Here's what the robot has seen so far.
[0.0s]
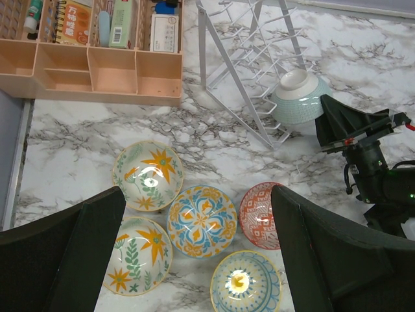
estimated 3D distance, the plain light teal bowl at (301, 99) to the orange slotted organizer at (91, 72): 37.0 cm
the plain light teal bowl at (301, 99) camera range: 42.6 cm
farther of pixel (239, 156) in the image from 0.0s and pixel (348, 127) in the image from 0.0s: Pixel (239, 156) in the image from 0.0s
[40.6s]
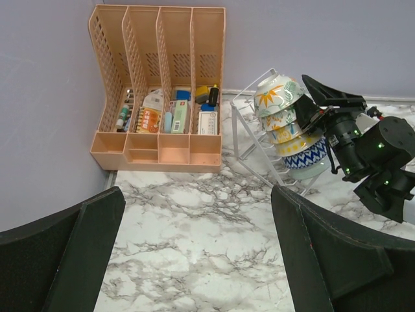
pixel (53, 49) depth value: 47.7 cm
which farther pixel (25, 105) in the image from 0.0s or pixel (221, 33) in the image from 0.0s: Pixel (221, 33) in the image from 0.0s
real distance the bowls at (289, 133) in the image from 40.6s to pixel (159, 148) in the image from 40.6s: 32.5 cm
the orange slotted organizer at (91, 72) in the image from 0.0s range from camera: 44.7 cm
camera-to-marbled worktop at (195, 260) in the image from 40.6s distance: 58.0 cm
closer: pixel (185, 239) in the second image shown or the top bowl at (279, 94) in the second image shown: The top bowl at (279, 94) in the second image shown
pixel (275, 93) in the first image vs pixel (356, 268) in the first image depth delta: 39.6 cm
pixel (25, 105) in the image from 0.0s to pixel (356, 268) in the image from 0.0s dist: 60.2 cm
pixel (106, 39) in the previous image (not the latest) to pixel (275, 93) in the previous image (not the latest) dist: 32.9 cm
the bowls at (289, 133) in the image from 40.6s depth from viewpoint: 54.2 cm
